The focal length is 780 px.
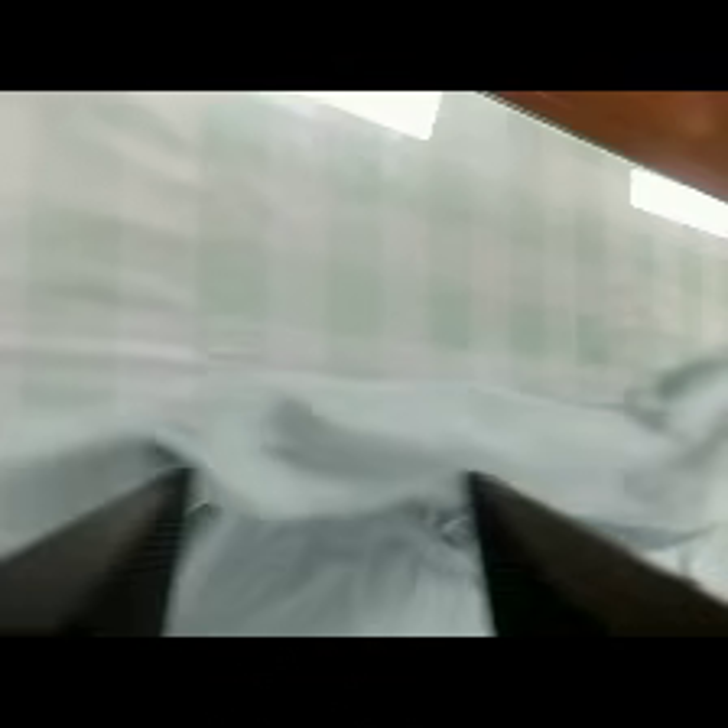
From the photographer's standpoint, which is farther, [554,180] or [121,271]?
[554,180]

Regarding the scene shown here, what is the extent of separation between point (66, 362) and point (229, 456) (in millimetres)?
86

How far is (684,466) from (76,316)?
50.8 cm

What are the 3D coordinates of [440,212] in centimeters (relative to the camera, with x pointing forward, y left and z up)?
(47.2, -6.1, 9.9)

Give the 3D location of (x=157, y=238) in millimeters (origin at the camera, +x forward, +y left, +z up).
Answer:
(348, 81, 62)

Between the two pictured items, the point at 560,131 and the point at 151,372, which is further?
the point at 560,131

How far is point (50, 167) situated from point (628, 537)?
46.9 centimetres

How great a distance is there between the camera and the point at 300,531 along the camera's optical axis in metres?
0.386

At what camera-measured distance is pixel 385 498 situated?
1.392 ft

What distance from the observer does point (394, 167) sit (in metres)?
0.450

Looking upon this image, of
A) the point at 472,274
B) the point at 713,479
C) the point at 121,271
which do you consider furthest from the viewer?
the point at 713,479

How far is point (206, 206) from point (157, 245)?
34 millimetres

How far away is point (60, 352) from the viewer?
31.6cm

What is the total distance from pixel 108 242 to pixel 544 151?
338 mm

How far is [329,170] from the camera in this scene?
0.417 m

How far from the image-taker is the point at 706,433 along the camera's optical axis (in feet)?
2.173

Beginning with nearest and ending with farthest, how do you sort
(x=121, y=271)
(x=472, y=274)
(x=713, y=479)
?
(x=121, y=271) → (x=472, y=274) → (x=713, y=479)

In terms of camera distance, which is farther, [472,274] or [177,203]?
[472,274]

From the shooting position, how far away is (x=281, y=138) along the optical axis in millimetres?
398

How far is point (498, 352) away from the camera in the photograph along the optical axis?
0.497 metres

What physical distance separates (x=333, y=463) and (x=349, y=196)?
14.5cm

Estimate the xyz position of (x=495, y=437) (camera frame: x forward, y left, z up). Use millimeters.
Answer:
(489, -98, -38)

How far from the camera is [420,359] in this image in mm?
451
